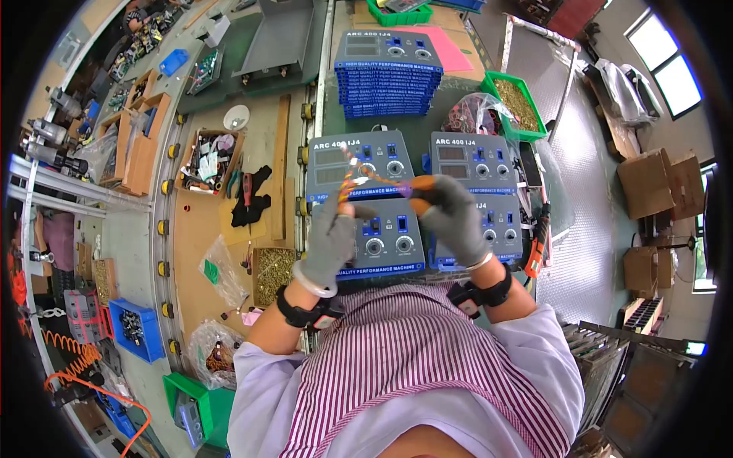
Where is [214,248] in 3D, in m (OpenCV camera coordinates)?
(-0.469, 0.072, 0.623)

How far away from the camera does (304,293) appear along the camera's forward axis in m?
0.296

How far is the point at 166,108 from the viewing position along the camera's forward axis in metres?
0.605

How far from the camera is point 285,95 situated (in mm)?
678

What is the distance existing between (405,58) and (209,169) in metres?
0.660

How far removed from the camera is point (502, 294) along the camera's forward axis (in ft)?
0.943

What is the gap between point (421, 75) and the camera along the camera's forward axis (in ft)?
1.397

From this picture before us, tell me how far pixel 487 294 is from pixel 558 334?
0.433 ft

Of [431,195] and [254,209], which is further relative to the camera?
[254,209]

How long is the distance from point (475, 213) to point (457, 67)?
0.723 m

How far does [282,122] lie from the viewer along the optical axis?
66.3 cm

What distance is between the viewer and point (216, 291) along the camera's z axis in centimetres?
59.8

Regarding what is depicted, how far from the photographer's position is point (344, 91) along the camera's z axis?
1.600 ft

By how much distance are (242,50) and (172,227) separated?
719 millimetres

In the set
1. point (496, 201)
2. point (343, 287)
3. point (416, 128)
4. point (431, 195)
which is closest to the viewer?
point (431, 195)

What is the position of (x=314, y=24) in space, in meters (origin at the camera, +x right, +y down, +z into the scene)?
(-0.196, -0.779, 0.641)

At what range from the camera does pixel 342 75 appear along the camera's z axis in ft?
1.409

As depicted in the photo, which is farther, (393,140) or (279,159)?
(279,159)

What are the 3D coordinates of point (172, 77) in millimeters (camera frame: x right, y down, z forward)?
(-895, -688, 636)

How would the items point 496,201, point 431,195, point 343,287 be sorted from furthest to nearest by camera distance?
point 343,287 > point 496,201 > point 431,195

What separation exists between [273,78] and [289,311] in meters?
0.691

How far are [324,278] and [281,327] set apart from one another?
0.327 feet

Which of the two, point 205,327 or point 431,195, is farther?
point 205,327
